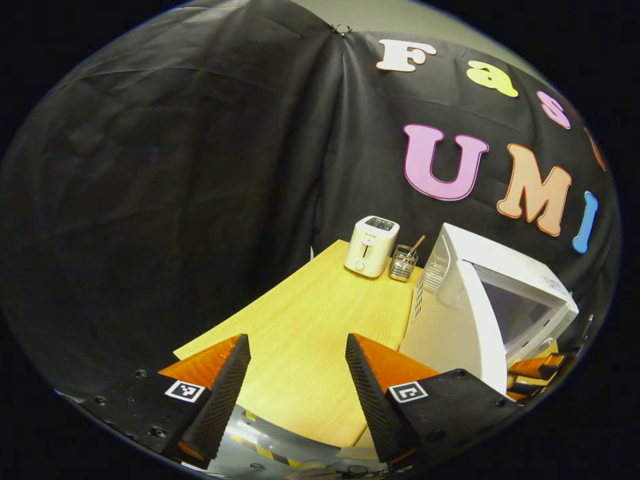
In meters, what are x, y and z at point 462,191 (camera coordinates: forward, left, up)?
(0.630, -0.520, 0.199)

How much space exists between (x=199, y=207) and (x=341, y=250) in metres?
0.510

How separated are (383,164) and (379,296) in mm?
562

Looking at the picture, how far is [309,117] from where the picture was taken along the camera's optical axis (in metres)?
0.715

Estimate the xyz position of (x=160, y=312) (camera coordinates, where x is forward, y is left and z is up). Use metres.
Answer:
(0.380, 0.382, -0.199)

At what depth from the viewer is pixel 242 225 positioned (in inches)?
22.29

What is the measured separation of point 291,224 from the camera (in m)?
0.865

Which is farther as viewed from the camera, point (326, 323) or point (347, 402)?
point (326, 323)

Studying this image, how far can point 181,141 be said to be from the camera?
1.076 feet

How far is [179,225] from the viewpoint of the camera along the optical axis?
0.389 m

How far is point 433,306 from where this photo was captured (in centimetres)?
30.8

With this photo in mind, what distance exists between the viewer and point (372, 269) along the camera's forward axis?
1.965ft

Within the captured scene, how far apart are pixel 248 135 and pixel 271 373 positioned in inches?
24.00

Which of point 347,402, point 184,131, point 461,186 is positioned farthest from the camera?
point 461,186

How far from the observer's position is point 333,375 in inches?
11.45

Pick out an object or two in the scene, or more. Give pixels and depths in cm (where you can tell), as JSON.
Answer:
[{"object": "toaster", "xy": [371, 245], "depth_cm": 57.6}, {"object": "microwave", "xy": [491, 293]}, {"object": "glass holder", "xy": [403, 262]}]

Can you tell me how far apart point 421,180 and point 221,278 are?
77.5 centimetres

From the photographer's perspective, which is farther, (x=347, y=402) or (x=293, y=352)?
(x=293, y=352)
